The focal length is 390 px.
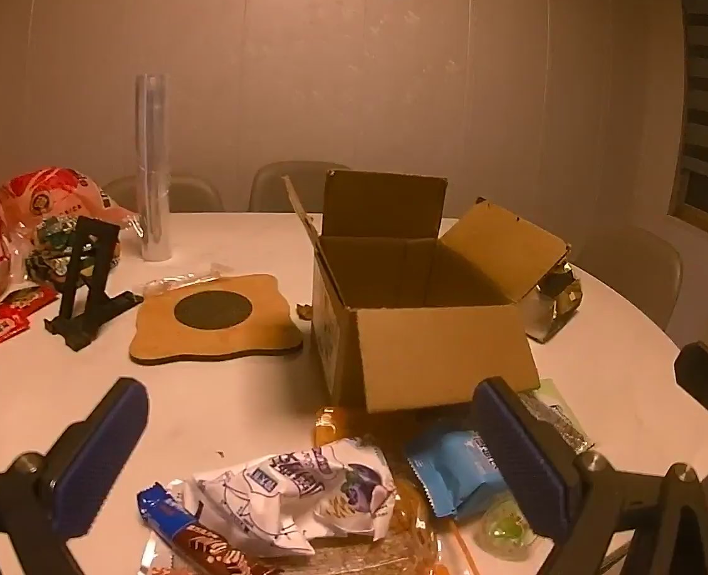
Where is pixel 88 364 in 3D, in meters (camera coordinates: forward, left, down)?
(0.317, 0.266, 0.083)

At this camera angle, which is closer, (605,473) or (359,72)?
(605,473)

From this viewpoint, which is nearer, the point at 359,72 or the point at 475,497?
the point at 475,497

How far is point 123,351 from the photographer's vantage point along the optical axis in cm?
34.7

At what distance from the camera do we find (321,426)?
283 millimetres

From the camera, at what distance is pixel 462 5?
1078 mm

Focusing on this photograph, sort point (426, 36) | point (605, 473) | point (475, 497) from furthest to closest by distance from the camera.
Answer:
point (426, 36) > point (475, 497) > point (605, 473)

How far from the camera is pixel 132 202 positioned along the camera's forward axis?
0.91m

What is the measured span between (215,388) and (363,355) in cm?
16.5

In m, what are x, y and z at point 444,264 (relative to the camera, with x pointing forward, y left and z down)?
(0.401, -0.097, -0.024)

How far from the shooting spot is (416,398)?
228mm

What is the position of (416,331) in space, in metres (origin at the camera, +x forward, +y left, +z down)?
(0.252, -0.042, 0.029)

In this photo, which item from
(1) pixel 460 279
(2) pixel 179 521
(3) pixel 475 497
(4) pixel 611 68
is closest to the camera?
(2) pixel 179 521

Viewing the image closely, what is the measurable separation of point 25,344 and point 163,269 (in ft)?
0.85

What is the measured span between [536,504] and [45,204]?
75.4 centimetres

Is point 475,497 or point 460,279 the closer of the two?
point 475,497

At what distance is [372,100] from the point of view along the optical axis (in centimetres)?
117.8

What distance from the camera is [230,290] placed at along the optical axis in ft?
1.59

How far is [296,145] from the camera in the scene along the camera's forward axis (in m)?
1.19

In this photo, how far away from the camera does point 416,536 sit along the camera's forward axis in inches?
7.90

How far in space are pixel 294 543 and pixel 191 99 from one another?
1.23 m

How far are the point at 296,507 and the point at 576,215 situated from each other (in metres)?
1.83

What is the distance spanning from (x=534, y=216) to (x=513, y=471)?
1.66 meters
